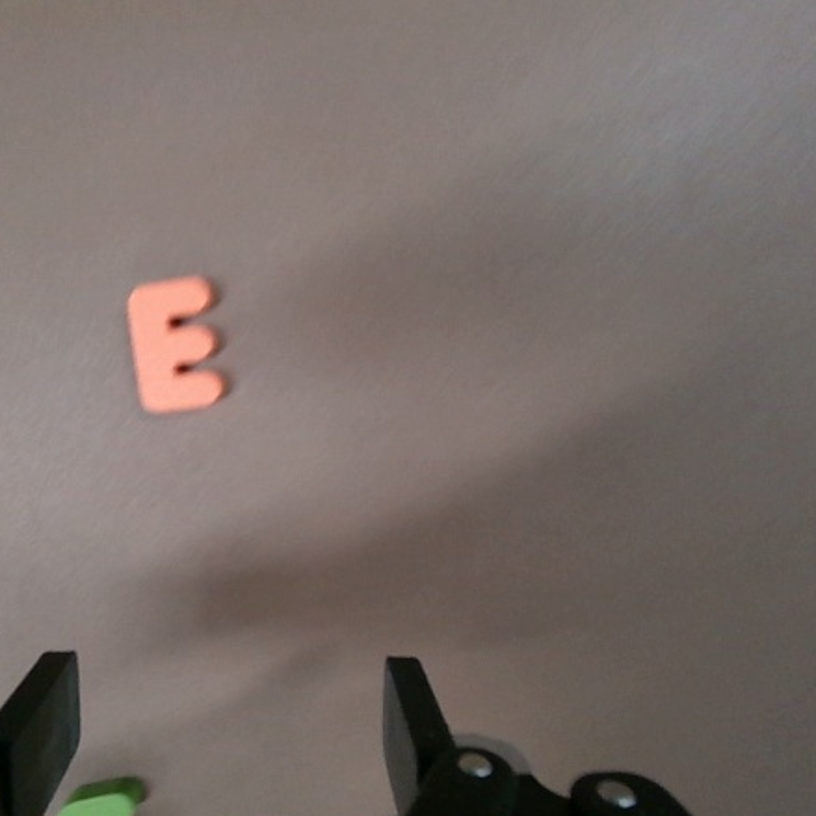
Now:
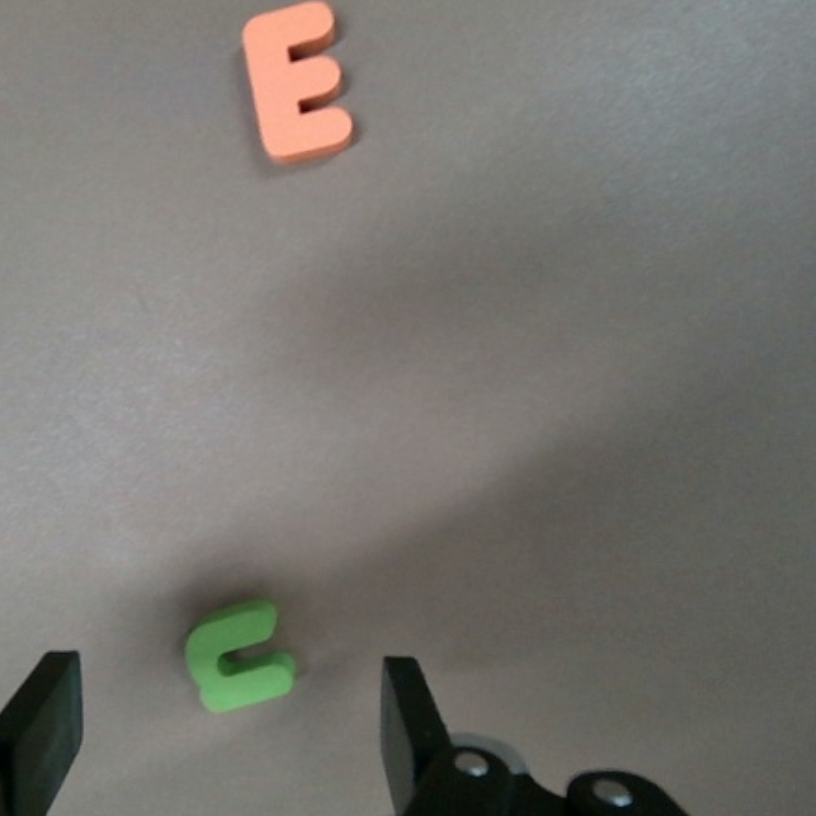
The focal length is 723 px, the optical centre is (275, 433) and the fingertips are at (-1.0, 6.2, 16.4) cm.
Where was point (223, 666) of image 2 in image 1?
out of view
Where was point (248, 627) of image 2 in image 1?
[111, 807]
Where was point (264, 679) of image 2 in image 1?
out of view
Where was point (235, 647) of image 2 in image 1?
out of view
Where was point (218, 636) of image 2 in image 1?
[84, 813]
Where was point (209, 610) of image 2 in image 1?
[80, 785]
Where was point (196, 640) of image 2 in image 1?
out of view
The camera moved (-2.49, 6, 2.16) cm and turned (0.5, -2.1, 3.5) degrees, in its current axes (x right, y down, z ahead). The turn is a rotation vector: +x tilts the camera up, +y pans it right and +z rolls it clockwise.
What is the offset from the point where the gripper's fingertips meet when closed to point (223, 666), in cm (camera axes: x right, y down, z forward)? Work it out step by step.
In image 1: out of view, so can't triangulate
Estimated depth ~ 18.1 cm
Right of the camera = (x - centre x) * depth / focal length = (223 - 275) * 18.1 / 723 = -1.3 cm
Down from the camera = (y - centre y) * depth / focal length = (666 - 433) * 18.1 / 723 = 5.8 cm
From the fingertips = (right, down, depth) - fingertips = (-1.3, 5.8, 18.1) - (-1.0, 6.2, 16.4) = (-0.3, -0.4, 1.7) cm
Between the fingers? no
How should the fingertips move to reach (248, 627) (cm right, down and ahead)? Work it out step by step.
In image 1: (111, 807)
Lens distortion: small
Corrected for the turn = (111, 807) rotated by (-0.5, 2.1, -3.5) degrees = (161, 821)
Parallax in y = 821 - 627 = 194 px
Pixels from centre = 821 - 433 = 388 px
Depth = (focal length * move down - pixels from centre * move ahead) / parallax = (723 * 6 - 388 * 2.16) / 194 = (4338 - 838.08) / 194 = 3499.92 / 194 = 18.0 cm
Right of the camera = (x - centre x) * depth / focal length = (248 - 275) * 18.0 / 723 = -0.7 cm
Down from the camera = (y - centre y) * depth / focal length = (627 - 433) * 18.0 / 723 = 4.8 cm
From the fingertips = (right, down, depth) - fingertips = (-0.7, 4.8, 18.0) - (-1.0, 6.2, 16.4) = (0.3, -1.4, 1.6) cm
Between the fingers? no
